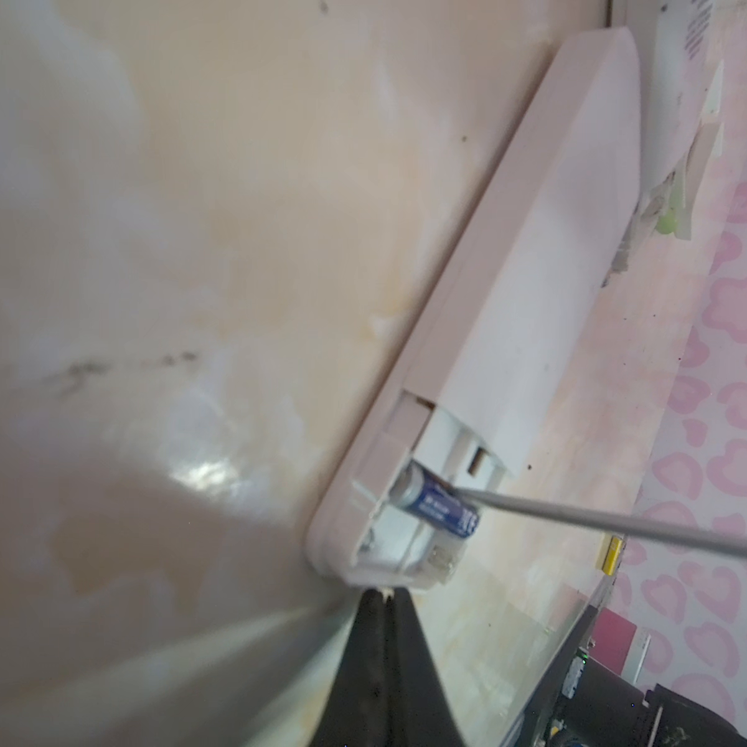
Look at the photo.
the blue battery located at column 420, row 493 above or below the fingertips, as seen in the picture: Above.
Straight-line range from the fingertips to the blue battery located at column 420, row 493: 3.2 centimetres.
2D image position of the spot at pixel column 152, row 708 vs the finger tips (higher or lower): Lower.
